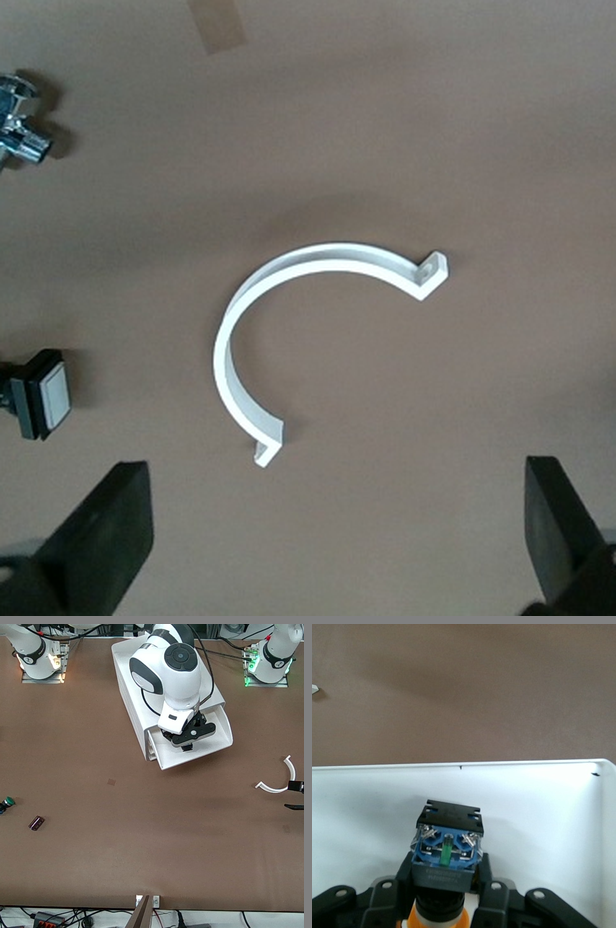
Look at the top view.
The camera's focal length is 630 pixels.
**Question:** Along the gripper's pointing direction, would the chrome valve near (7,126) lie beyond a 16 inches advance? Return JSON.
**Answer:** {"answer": false}

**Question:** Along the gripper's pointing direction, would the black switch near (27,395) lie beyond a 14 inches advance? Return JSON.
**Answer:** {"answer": false}

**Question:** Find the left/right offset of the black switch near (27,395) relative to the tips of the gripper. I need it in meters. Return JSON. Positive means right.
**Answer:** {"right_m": -0.214}

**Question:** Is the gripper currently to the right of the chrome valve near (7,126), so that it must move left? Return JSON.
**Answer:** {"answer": true}

